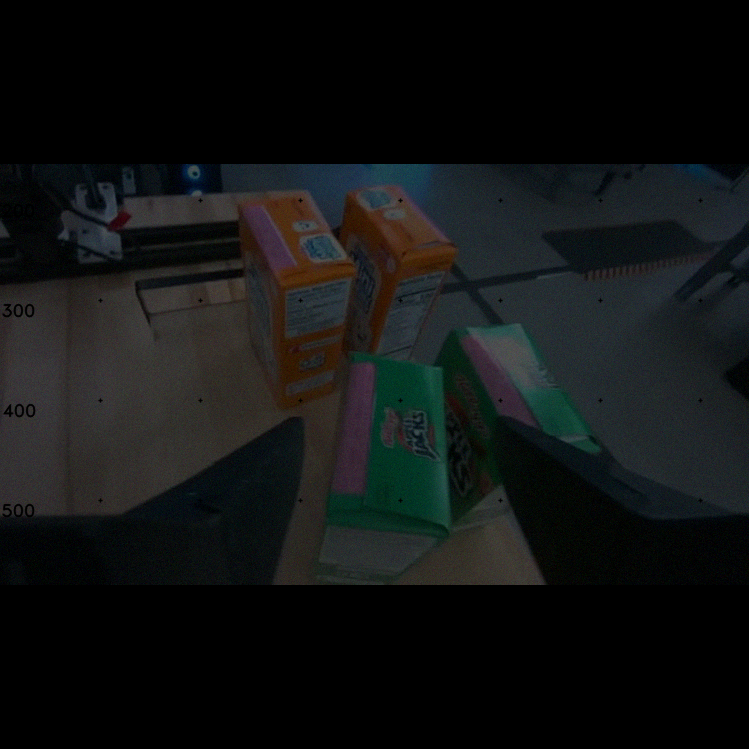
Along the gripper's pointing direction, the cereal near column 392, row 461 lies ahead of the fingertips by 2 cm.
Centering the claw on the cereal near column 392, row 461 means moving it 0 cm to the left and 2 cm down.
